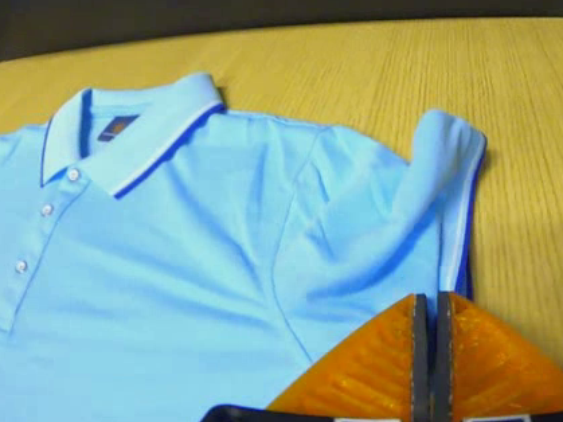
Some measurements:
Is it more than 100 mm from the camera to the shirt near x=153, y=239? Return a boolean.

true

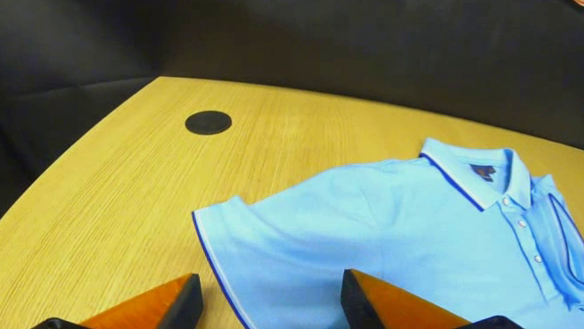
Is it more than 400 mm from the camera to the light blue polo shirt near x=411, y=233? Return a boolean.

false

